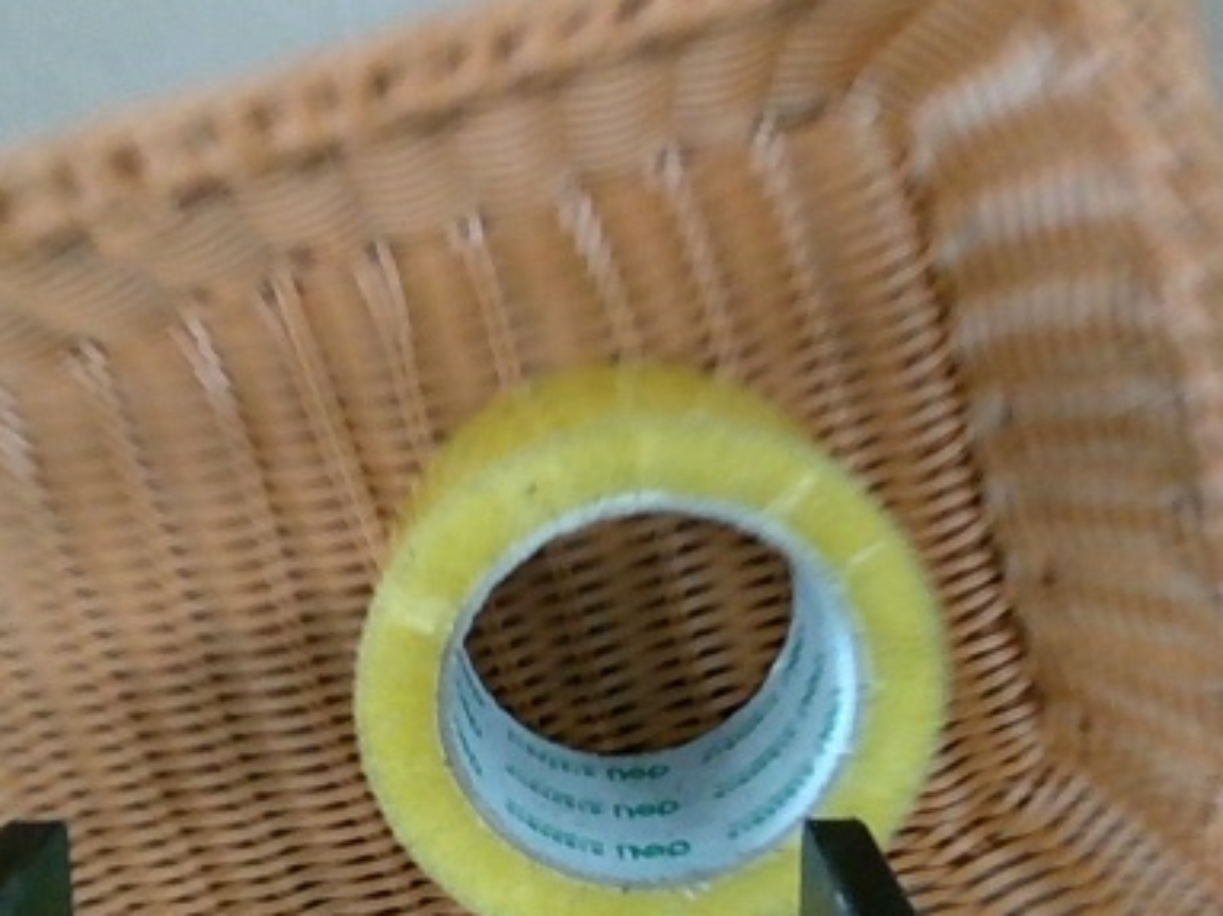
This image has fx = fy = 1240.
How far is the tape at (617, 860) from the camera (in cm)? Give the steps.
True span: about 10.9 cm
Edges: (431, 875), (838, 469)
Span in pixels = sqrt((838 - 431)^2 + (875 - 469)^2) = 575 px
Depth = focal length * true span / span in pixels = 1240 * 10.9 / 575 = 23.5 cm
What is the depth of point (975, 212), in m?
0.255
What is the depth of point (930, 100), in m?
0.252
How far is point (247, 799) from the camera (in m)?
0.287
